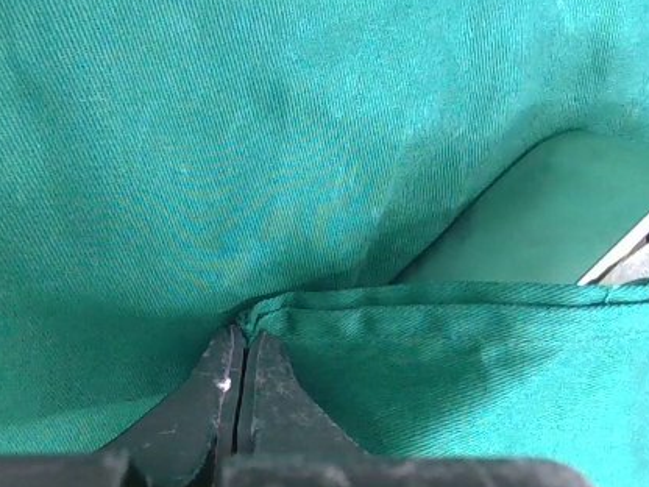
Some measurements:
| the point at x=632, y=244 depth (inches) | 5.3 |
| d(the point at x=528, y=71, the point at x=265, y=222) (inches) | 2.9 |
| how much farther the point at x=528, y=71 is than the point at x=41, y=133 (inches) | 1.9 |
| farther-by the point at x=269, y=320 vs the point at x=209, y=99 (inches) | 0.9 |
| measured depth of the point at x=265, y=222 (inches) | 5.2 |
